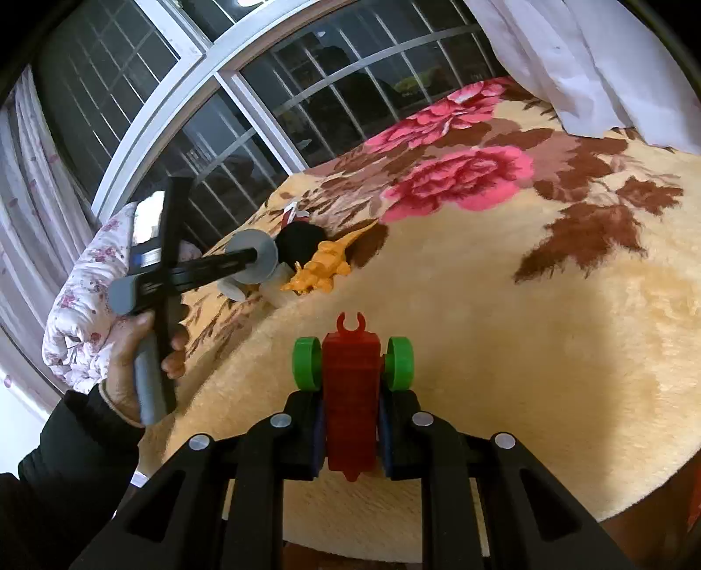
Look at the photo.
**Is an orange toy dinosaur in the frame? Yes or no?**
Yes

**Give the pixel coordinates of the ribbed red plastic toy.**
(351, 395)

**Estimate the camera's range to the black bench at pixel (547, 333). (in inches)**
I can't find the black bench in this picture.

